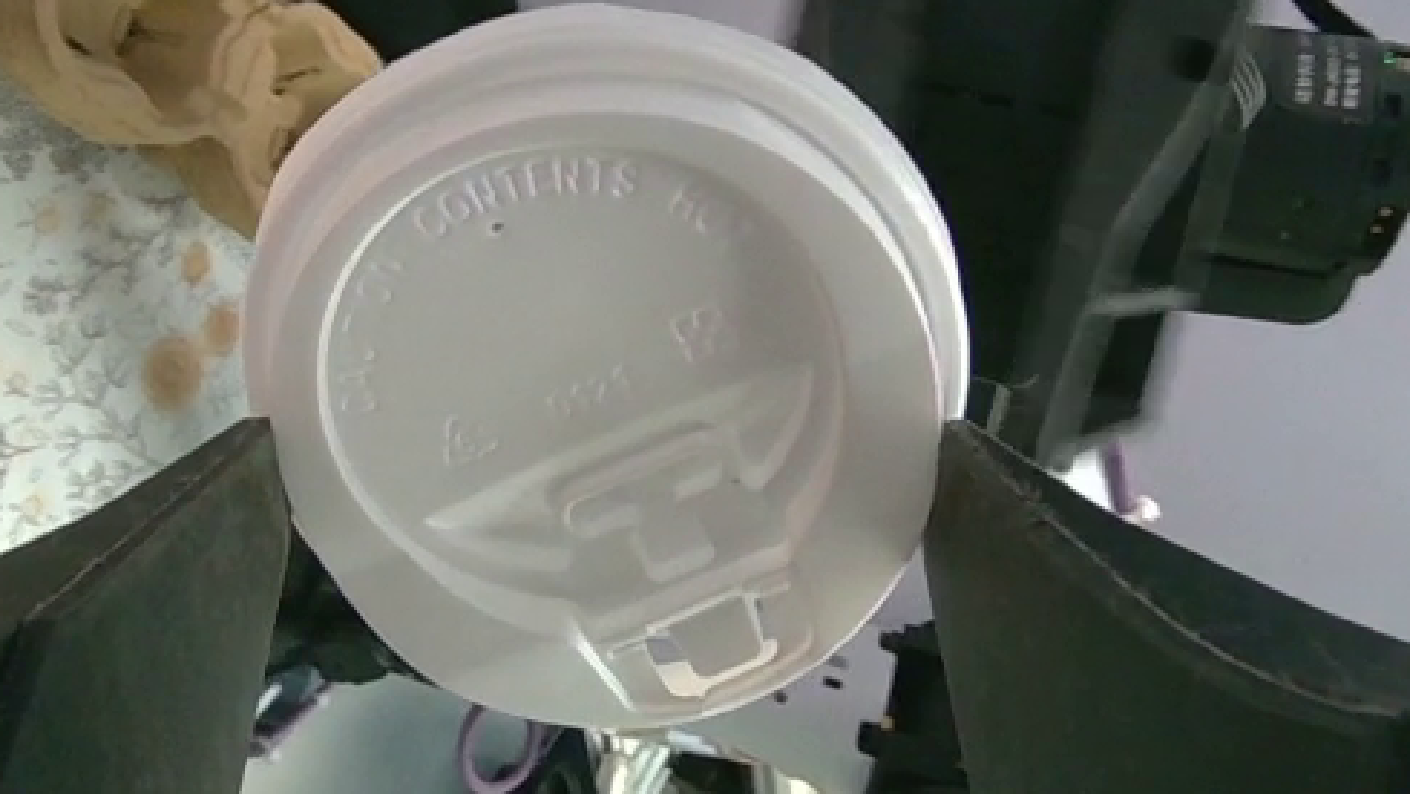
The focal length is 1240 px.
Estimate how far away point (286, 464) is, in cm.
14.1
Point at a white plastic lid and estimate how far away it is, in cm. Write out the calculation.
Location: (602, 332)
Endpoints: (493, 25), (741, 703)
Size in the image = √((741 - 493)² + (703 - 25)²) = 722 px
True size ≈ 8.6 cm
Depth = focal length · true size / size in the image = 1240 · 8.6 / 722 = 14.8 cm
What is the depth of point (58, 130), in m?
0.542
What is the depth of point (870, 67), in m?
0.199
